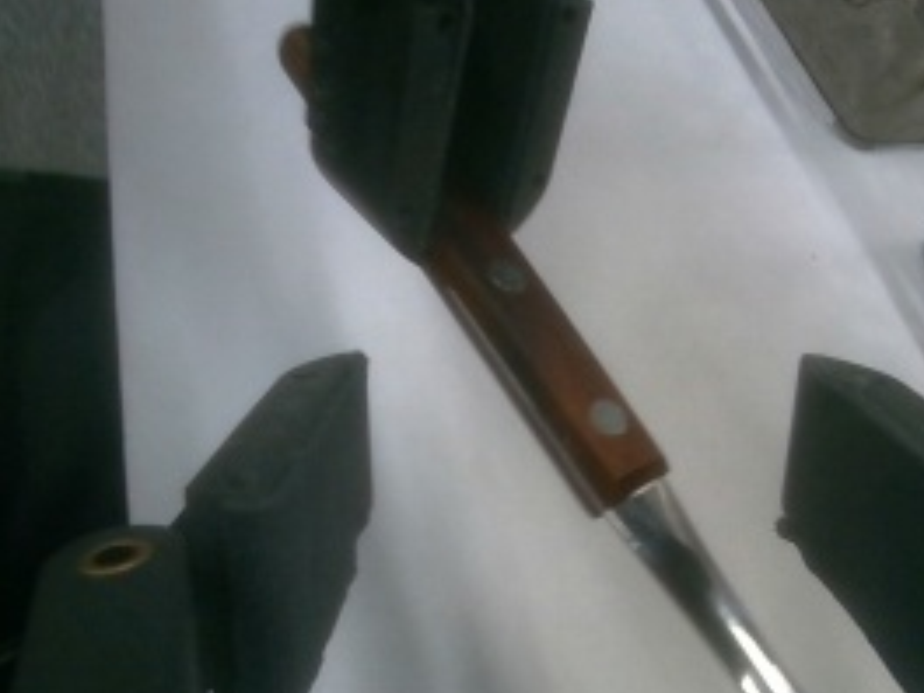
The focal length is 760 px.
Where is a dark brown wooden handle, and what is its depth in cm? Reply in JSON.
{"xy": [586, 421], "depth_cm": 10.7}
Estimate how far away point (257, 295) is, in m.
0.18
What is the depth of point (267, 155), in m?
0.20
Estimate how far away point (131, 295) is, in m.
0.17
